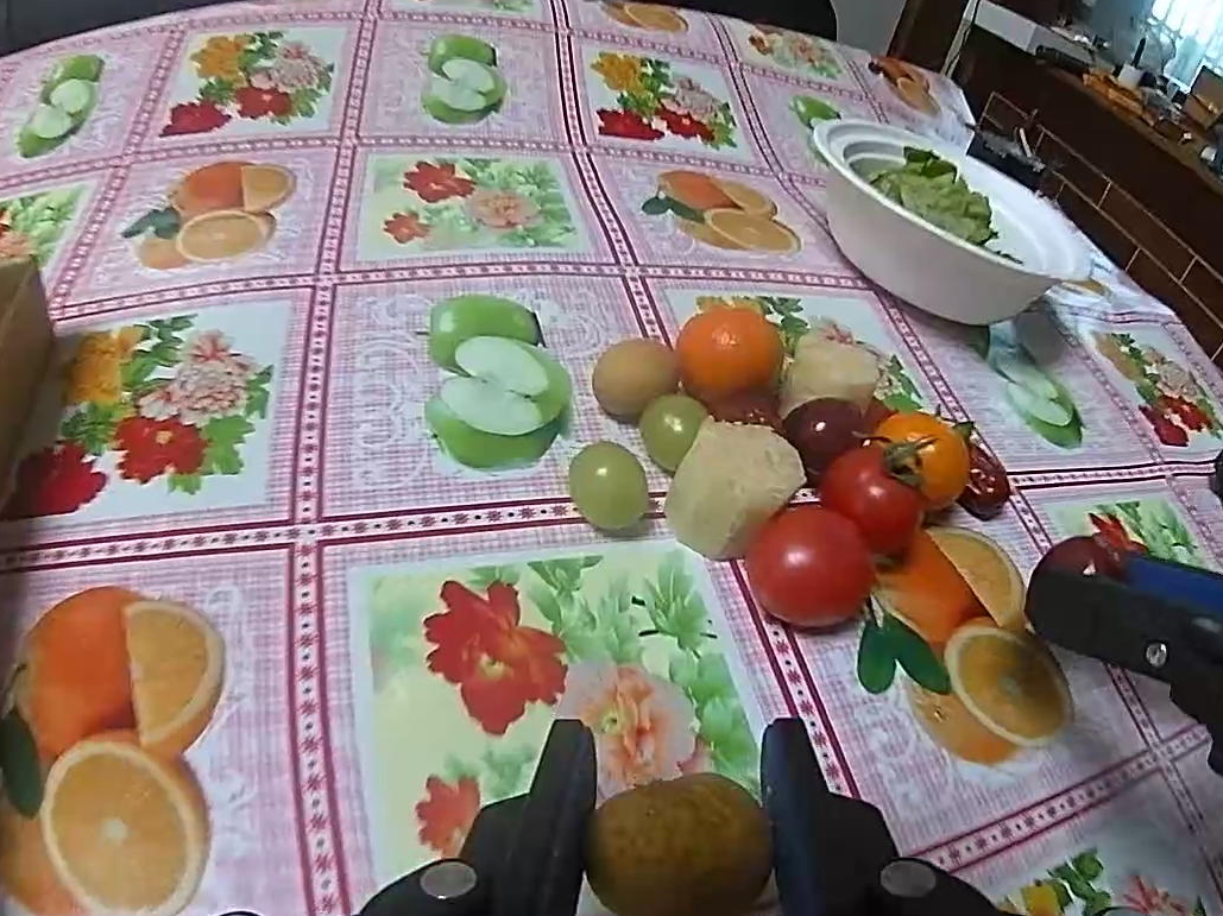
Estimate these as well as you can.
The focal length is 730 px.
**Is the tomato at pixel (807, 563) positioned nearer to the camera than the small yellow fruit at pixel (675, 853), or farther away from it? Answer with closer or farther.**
farther

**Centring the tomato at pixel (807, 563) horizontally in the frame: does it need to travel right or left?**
left

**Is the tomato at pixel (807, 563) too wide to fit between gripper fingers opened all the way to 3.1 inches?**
no

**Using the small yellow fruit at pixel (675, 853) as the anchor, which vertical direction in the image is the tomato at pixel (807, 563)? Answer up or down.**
up

